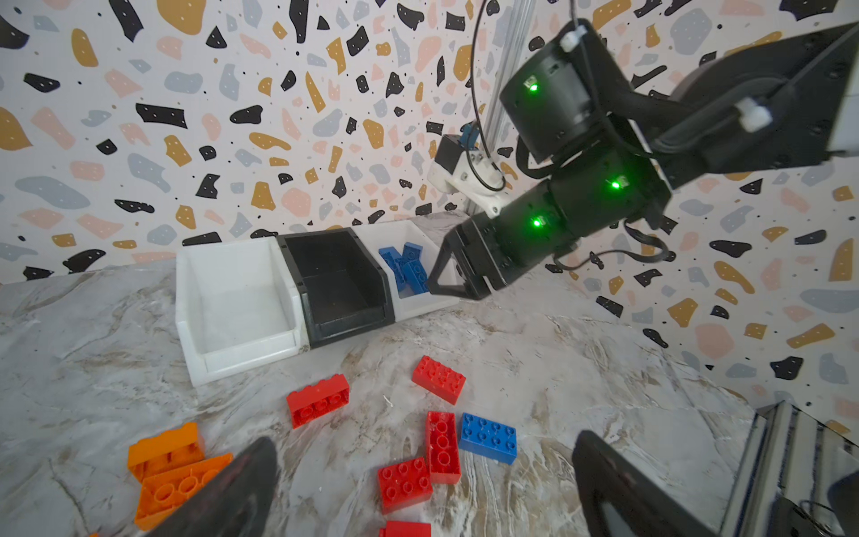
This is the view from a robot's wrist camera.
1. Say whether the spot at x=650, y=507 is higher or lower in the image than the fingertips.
Lower.
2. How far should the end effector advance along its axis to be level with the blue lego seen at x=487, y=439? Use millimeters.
166 millimeters.
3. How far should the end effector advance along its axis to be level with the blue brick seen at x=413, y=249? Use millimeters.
437 millimeters.
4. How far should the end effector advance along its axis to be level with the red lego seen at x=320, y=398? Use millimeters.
179 millimeters.
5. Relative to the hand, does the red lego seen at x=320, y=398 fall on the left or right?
Left.
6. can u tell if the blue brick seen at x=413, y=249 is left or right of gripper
Left.
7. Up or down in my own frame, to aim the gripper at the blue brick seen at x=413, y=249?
Down.
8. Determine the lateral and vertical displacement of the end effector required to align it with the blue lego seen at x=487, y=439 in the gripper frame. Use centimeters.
7.4 centimeters right; 20.9 centimeters down.
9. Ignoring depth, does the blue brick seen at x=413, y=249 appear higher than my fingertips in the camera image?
Yes.
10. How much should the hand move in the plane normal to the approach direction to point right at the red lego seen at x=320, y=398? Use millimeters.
109 millimeters left; 162 millimeters down.
